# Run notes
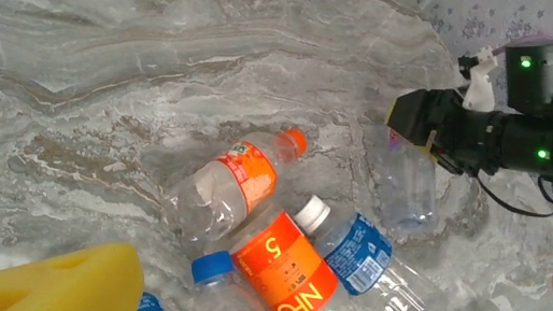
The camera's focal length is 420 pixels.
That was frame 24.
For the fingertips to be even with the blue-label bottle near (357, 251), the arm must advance 20.9 centimeters.
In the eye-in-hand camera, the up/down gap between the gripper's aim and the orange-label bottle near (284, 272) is 18.2 centimeters down.
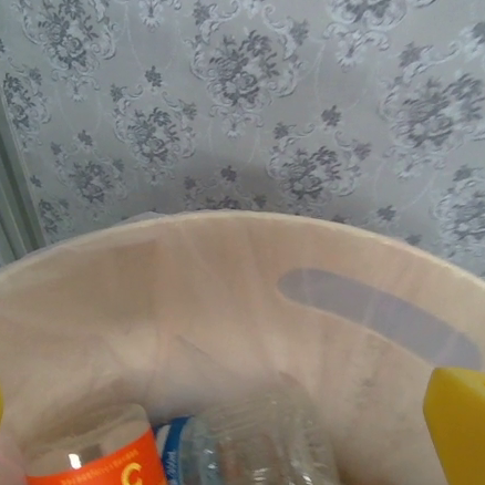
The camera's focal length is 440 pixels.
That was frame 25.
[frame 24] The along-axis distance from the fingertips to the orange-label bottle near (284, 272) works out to 16.9 centimeters.
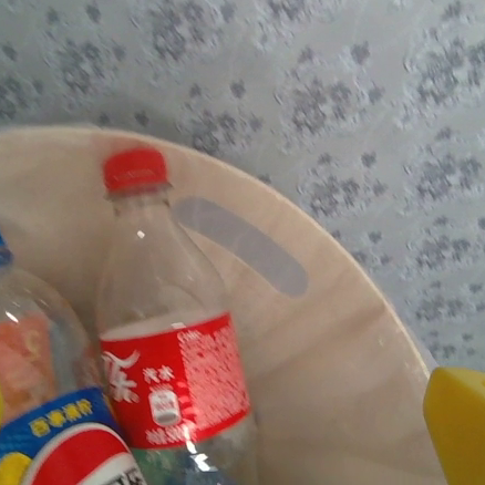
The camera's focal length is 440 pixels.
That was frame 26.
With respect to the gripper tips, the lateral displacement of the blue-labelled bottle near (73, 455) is 4.7 centimeters to the left.
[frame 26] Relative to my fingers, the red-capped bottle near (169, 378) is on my left.
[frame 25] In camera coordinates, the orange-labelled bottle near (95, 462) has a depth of 18.2 centimeters.
